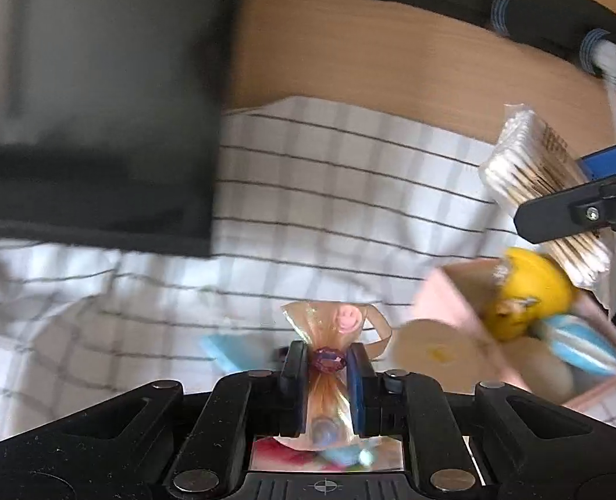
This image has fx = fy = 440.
> How far from the camera would you say the pink box at column 444, row 299 is, in inches?
16.6 in
> Camera distance of the small cellophane bag at column 330, row 329, in inches?
5.4 in
> Estimate how far from the lens the yellow toy at column 531, row 296 is. Report lengths in inches.
16.1 in
> From this vantage point, how far off is the checked cloth at column 352, row 191, in inches?
18.7 in
> distance camera the dark screen at column 31, row 56
Report lengths in inches.
11.3 in
